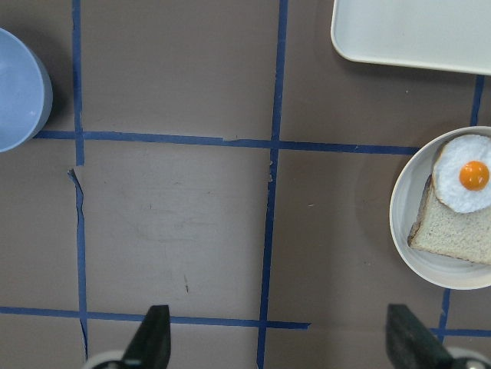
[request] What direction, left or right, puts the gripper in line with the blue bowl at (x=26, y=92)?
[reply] Left.
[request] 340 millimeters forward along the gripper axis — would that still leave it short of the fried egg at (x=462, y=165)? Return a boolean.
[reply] False
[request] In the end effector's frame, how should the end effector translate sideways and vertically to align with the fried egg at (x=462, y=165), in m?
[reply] Right 0.234 meters, up 0.052 meters.
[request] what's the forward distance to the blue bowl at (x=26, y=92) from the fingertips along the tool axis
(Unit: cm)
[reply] About 27.4 centimeters.
